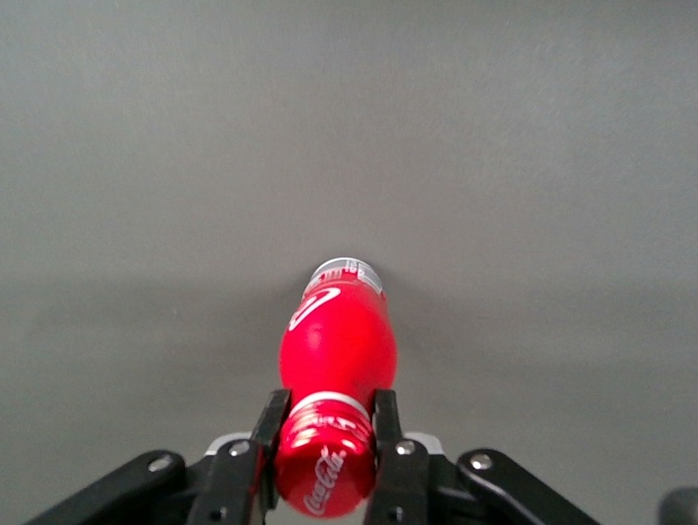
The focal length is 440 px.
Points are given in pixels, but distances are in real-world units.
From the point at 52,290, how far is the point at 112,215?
69 millimetres

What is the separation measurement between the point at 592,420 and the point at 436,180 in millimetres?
211

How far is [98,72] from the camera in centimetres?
27.8

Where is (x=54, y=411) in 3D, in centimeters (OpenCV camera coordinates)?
(-21.3, 10.8, 31.4)

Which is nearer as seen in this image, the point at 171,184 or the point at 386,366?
the point at 386,366

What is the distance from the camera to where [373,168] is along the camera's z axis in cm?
28.8

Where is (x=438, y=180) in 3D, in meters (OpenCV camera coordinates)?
(0.059, -0.055, 0.289)

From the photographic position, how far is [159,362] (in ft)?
1.012

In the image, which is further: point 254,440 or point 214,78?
point 214,78

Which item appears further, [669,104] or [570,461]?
[570,461]

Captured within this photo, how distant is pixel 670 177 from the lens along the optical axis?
28.7 centimetres

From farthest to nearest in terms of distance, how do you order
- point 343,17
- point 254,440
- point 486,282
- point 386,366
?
point 486,282
point 343,17
point 386,366
point 254,440

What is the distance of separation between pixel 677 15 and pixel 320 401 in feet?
1.065

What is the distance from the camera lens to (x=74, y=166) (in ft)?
0.944

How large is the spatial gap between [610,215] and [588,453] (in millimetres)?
177

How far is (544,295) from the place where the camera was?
30.1 centimetres

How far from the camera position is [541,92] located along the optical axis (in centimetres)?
27.9

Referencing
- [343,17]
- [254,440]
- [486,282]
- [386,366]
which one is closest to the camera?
[254,440]

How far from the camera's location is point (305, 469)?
11.4 centimetres

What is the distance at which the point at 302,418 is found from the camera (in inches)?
4.83

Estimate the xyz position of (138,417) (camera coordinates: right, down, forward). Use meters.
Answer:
(-0.153, 0.112, 0.315)

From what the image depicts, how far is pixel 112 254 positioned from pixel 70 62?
124 millimetres

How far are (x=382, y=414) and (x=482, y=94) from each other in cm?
22.8
